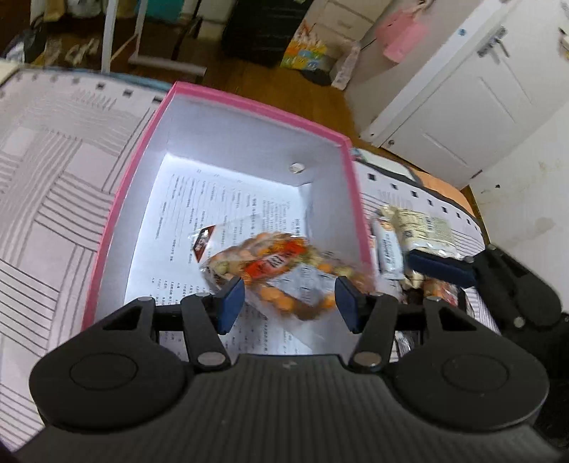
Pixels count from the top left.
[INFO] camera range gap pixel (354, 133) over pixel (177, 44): 0.42 metres.
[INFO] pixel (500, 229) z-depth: 1.35 metres.
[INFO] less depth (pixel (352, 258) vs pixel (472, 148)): Pixel (352, 258).
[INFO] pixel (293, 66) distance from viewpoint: 1.45 metres.
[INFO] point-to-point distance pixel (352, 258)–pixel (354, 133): 1.29 metres.
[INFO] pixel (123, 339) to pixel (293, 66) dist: 1.70 metres.
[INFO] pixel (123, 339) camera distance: 0.06 metres.
